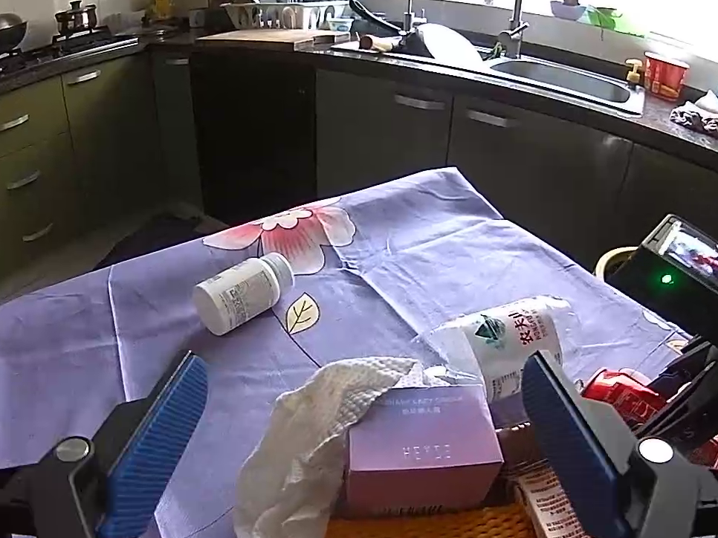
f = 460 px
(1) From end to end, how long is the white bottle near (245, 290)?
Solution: I'd guess 9.1 cm.
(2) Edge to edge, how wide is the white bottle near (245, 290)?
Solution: About 4.4 cm across.
